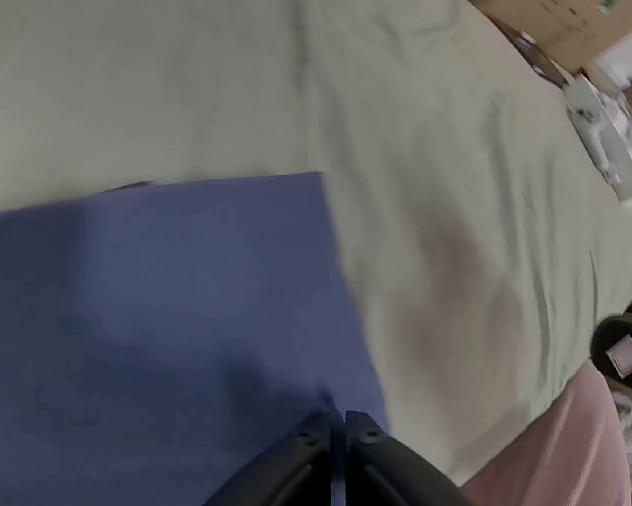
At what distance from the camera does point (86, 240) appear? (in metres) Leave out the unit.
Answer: 0.109
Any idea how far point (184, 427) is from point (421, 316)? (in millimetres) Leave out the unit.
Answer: 126
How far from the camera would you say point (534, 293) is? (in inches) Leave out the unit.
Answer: 8.3
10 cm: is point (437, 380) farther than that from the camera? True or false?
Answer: True
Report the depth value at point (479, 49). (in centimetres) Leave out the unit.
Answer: 35.0
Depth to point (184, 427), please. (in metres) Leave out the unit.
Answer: 0.100
